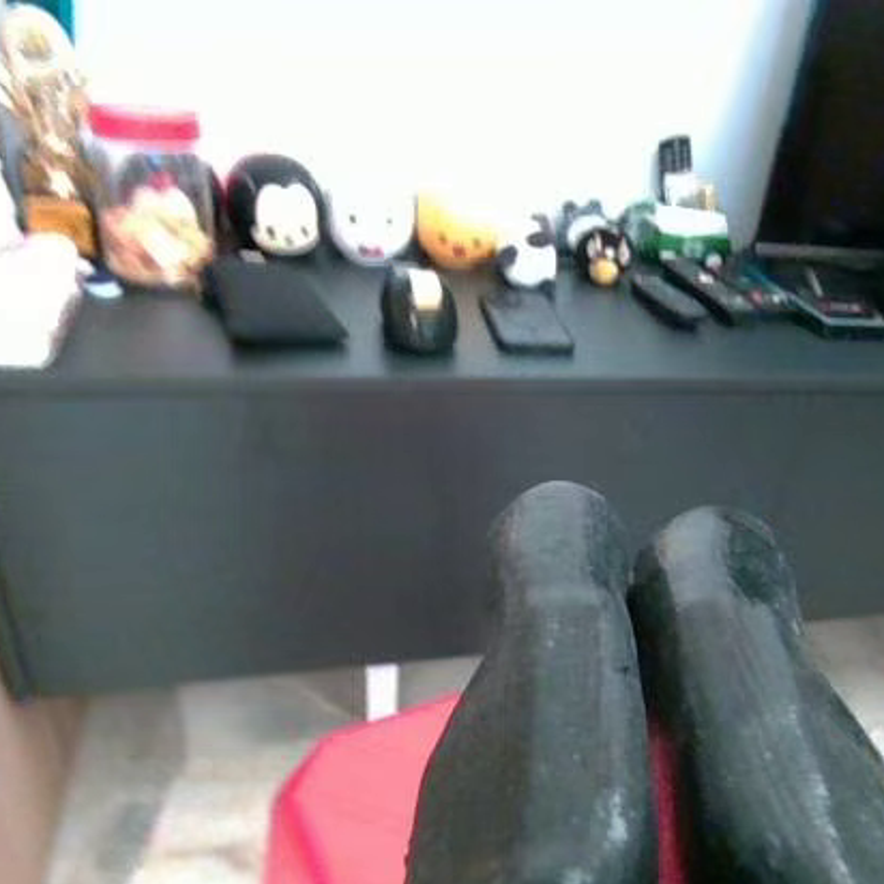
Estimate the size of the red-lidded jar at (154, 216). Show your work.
Actual size ≈ 16.1 cm
Endpoints: (144, 107), (161, 285)
Apparent size = √((161 - 144)² + (285 - 107)²) = 179 px
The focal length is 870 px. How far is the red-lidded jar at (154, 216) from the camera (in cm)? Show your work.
Depth = focal length × actual size / apparent size = 870 × 16.1 / 179 = 78.3 cm
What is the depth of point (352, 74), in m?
0.992
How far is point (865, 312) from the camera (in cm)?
104.8
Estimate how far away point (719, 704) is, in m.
0.065
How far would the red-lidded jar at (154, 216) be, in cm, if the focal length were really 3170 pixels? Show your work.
Depth = focal length × actual size / apparent size = 3170 × 16.1 / 179 = 285.1 cm
